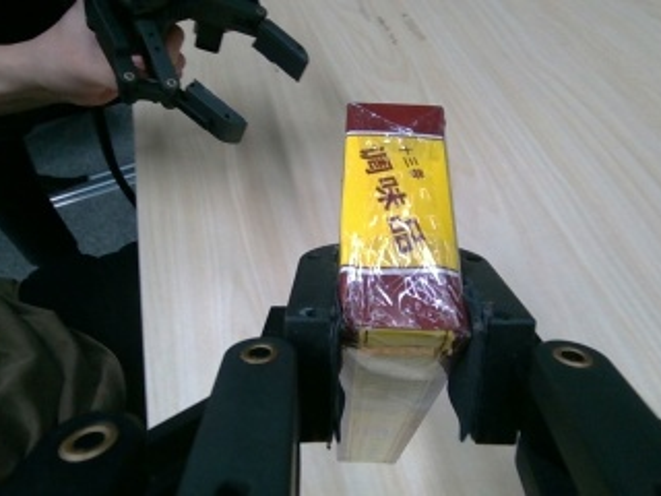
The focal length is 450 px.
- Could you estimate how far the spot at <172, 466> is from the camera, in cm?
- 6.3 centimeters
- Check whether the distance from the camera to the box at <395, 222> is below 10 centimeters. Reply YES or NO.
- YES
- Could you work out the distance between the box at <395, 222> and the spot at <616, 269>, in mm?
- 250 millimeters
